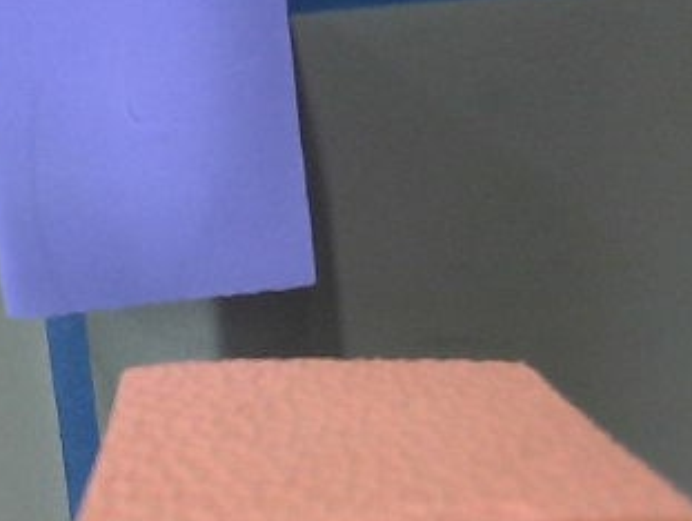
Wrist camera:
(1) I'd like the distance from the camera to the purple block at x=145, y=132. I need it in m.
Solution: 0.186 m.
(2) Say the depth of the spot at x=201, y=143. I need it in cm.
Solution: 18.7 cm.
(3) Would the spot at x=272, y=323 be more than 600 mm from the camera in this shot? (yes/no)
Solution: No.
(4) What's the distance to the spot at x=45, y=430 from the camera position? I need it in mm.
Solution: 257 mm.
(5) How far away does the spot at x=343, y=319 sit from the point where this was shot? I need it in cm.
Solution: 25.6 cm.
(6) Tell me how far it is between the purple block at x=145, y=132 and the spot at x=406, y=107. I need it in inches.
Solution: 3.2 in.
